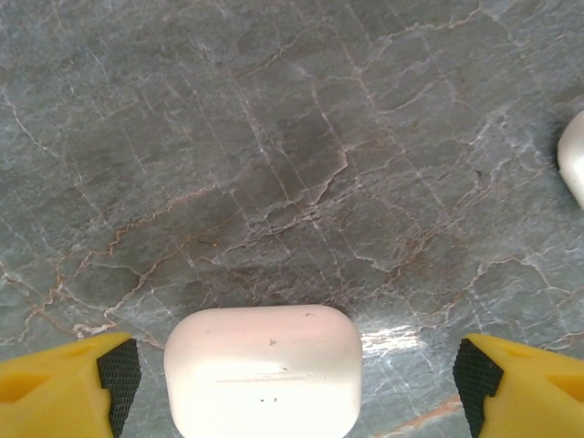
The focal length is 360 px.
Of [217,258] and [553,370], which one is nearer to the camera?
[553,370]

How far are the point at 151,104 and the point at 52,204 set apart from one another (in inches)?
1.80

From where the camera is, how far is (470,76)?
107 mm

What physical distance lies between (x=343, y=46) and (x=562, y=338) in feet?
0.400

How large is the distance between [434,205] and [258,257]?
0.059m

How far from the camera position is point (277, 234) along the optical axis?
115 mm

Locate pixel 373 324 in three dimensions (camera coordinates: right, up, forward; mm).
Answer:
(26, -37, 120)

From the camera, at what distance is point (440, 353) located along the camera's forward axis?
0.122 metres

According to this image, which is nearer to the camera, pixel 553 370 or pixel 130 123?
pixel 553 370

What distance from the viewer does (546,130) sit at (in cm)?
11.0

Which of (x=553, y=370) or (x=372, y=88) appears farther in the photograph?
(x=372, y=88)

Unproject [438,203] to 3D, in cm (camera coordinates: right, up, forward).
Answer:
(4.6, 0.4, 11.3)

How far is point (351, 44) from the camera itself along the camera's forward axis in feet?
0.346

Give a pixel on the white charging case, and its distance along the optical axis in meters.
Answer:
(263, 370), 0.100 meters

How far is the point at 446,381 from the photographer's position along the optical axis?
124 millimetres

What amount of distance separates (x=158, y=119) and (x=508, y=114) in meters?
0.108

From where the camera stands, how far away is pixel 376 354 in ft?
0.400

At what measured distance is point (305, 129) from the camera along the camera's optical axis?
0.359ft
